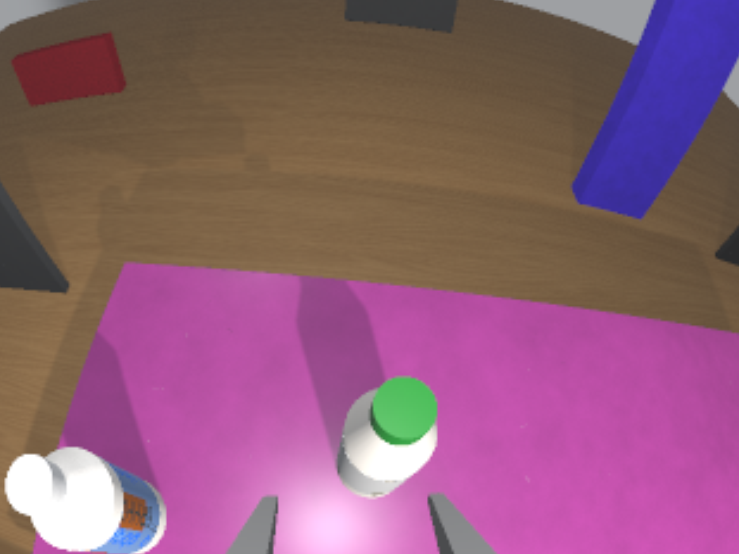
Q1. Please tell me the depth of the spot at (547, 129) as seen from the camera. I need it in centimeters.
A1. 194.1

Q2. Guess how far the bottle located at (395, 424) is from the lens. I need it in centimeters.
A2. 17.7

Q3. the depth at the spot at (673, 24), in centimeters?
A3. 94.1

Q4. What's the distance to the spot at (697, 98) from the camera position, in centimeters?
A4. 112.0

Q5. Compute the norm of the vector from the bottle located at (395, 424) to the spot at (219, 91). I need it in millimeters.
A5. 2080

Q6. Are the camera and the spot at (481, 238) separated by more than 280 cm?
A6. no

